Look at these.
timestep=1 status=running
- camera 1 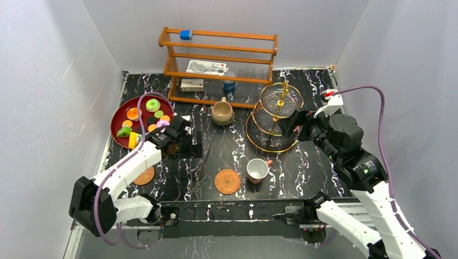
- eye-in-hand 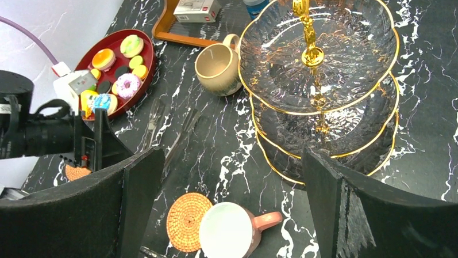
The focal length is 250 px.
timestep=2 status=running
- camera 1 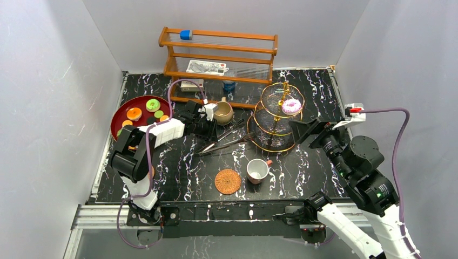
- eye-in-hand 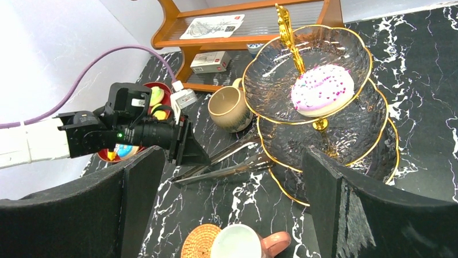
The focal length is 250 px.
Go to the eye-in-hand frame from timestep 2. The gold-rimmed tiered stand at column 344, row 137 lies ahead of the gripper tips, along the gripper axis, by 13.5 centimeters.
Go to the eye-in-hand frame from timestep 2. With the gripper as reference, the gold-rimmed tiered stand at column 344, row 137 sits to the right.
